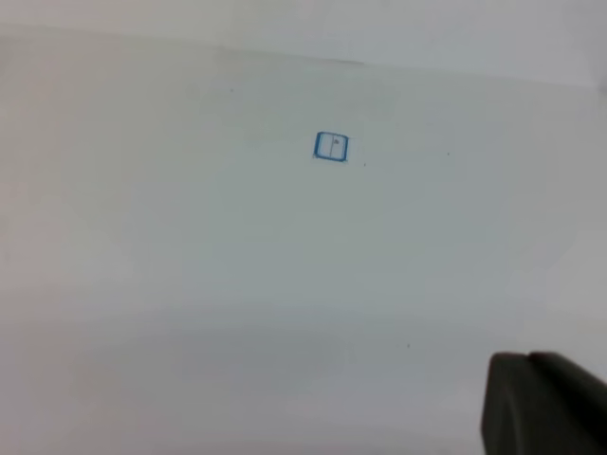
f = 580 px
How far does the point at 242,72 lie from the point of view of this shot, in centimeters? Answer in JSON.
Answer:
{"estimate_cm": 51.6}
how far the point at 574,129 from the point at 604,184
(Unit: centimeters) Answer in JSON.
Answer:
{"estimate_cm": 7.7}
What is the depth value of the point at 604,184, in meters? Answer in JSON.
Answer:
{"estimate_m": 0.483}
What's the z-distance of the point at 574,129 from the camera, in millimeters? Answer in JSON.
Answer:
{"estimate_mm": 536}
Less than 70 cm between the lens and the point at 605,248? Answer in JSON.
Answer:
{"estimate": true}
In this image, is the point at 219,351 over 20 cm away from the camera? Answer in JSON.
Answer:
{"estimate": true}
